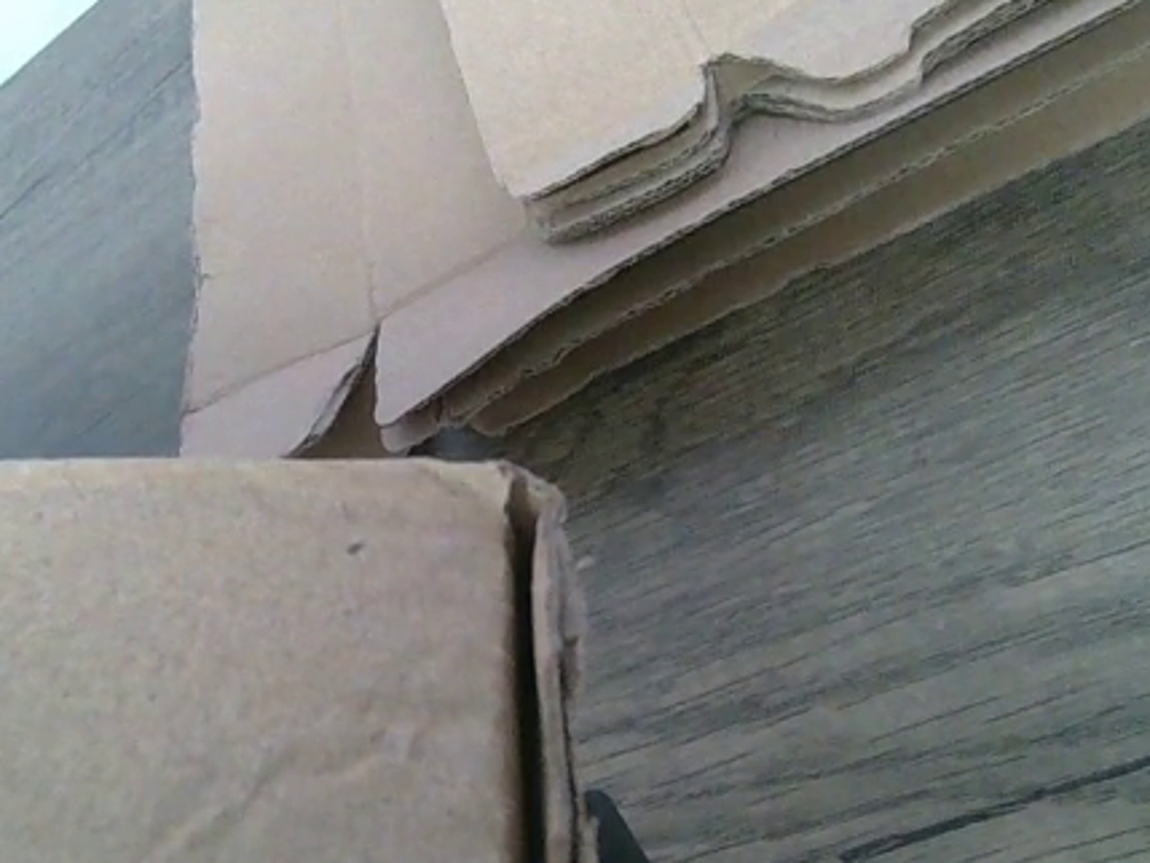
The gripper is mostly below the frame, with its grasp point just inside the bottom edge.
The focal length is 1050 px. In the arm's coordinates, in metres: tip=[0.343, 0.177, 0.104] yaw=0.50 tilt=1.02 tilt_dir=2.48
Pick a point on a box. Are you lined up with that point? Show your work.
Box: pixel (95, 789)
Going straight down, the gripper lands at: (516, 857)
Offset right in the image ≈ 0.001 m
Offset up in the image ≈ 0.000 m
Image right, in the arm's axes = (cos(yaw), sin(yaw)) = (cos(0.50), sin(0.50)) = (0.878, 0.479)
Image up, in the arm's axes = (-sin(yaw), cos(yaw)) = (-0.479, 0.878)
Move = offset right · image right + offset up · image up = 0.001 · (0.878, 0.479) + 0.000 · (-0.479, 0.878) = (0.001, 0.000) m
New position = tip + move = (0.343, 0.177) + (0.001, 0.000) = (0.344, 0.177) m
Length of the move = √(0.001² + 0.000²) = 0.001 m
Lined up (within 0.02 m)? 0.001 < 0.02, so yes
